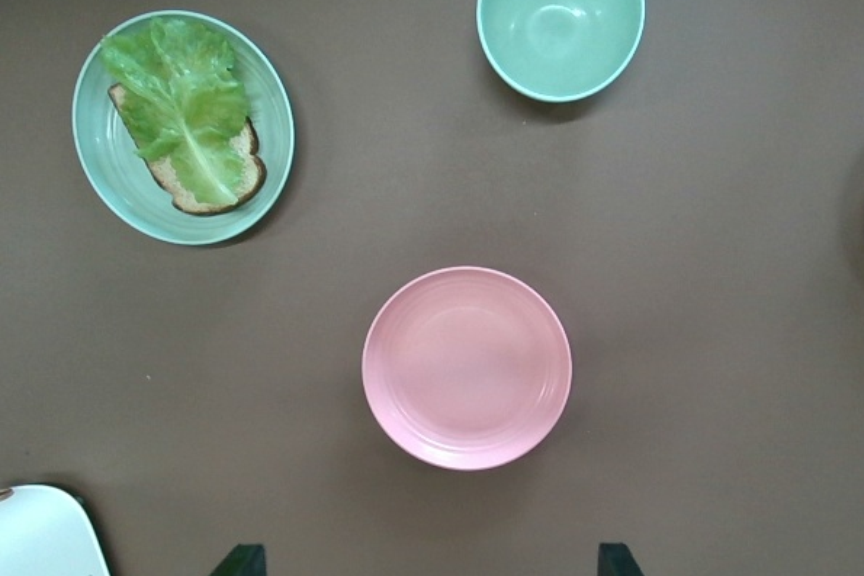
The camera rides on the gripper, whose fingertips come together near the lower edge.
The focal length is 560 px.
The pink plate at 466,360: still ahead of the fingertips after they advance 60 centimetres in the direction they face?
No
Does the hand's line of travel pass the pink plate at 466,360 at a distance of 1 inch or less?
Yes
